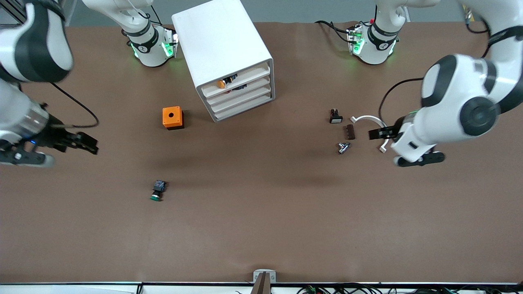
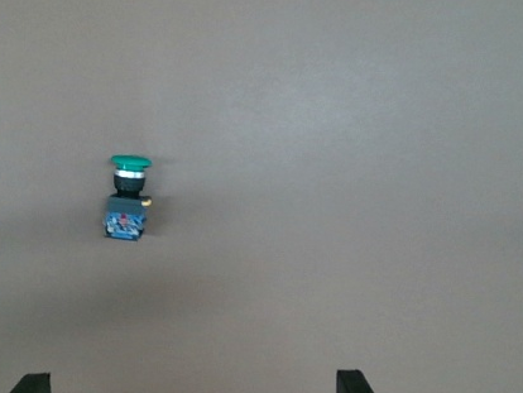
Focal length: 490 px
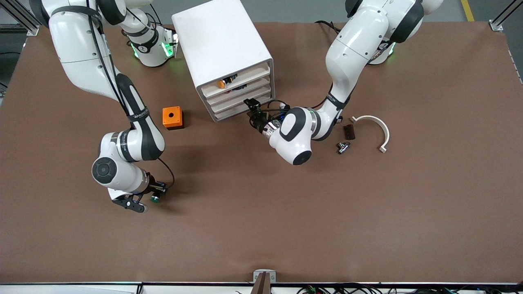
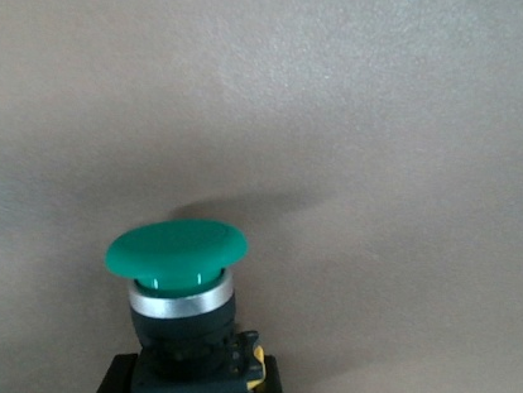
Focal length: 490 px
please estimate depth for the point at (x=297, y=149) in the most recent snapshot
It's about 15.5 cm away.
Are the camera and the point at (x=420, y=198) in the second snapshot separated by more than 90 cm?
No.
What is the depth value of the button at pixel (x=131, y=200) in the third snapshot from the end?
45.7 cm.
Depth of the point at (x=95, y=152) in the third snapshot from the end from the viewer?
It's 46.9 cm away.
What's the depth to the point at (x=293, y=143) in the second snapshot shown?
The camera is 48.2 cm from the point at (x=293, y=143) in the second snapshot shown.
